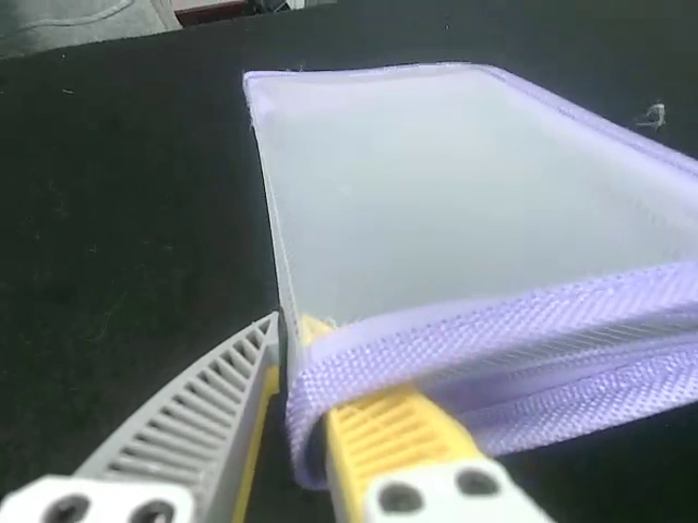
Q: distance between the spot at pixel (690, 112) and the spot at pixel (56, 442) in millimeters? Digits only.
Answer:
394
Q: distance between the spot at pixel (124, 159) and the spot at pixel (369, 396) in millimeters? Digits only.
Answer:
216
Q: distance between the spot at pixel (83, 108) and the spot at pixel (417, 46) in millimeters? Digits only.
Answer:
225
